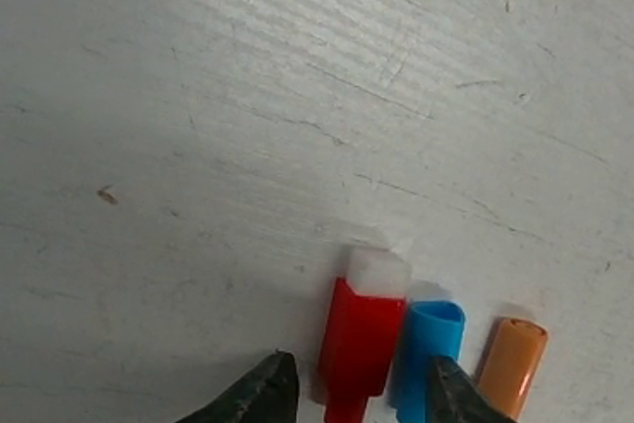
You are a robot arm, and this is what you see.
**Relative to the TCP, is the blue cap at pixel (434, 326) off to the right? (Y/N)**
Y

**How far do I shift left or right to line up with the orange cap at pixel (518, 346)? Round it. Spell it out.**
four centimetres to the right

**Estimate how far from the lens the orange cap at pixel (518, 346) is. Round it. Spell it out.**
sixteen centimetres

